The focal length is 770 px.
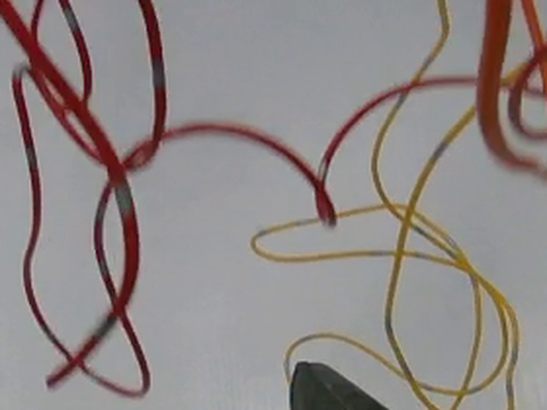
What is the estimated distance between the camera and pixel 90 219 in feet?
1.444

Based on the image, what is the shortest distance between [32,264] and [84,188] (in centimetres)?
6.0

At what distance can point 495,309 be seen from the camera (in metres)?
0.366

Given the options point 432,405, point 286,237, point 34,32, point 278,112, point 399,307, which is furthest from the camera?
point 34,32

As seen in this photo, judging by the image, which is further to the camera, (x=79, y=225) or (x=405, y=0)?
(x=405, y=0)

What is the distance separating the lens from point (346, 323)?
0.371m

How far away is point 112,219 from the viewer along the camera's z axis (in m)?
0.438

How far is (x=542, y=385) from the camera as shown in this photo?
1.109 feet

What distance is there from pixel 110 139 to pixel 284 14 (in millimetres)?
151

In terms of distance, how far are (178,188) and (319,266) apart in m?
0.102

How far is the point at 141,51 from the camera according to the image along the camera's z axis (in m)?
0.539

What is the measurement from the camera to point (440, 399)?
1.112ft

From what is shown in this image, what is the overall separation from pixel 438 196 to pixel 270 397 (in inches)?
5.62

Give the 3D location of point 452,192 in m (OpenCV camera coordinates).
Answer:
(0.091, -0.005, 0.416)

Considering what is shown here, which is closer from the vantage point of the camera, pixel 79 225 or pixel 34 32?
pixel 79 225

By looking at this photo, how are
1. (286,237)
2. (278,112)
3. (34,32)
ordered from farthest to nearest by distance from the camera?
(34,32) > (278,112) > (286,237)

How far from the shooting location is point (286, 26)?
0.533 m

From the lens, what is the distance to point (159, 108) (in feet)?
1.584

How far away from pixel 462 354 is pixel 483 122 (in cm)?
13.8

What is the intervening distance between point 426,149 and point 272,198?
0.088 metres

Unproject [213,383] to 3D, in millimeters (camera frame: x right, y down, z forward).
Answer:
(-28, 85, 358)

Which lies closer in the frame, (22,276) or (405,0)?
(22,276)

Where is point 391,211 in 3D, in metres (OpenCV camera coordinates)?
(0.061, 0.005, 0.413)
